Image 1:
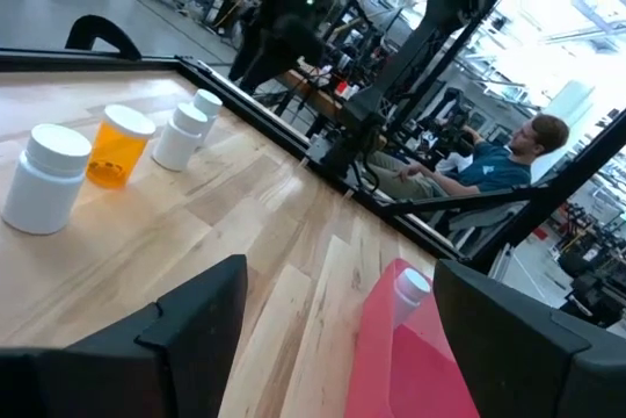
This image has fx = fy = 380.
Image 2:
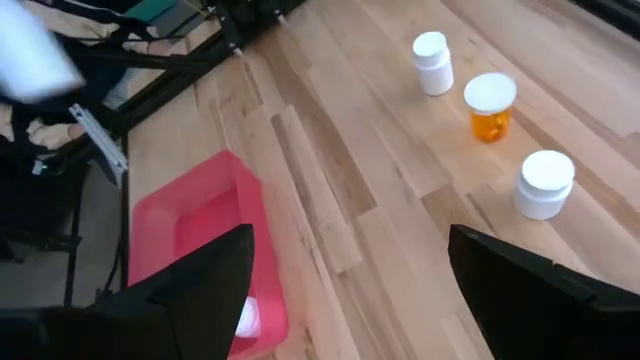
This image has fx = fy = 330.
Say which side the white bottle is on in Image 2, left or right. right
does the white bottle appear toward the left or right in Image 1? left
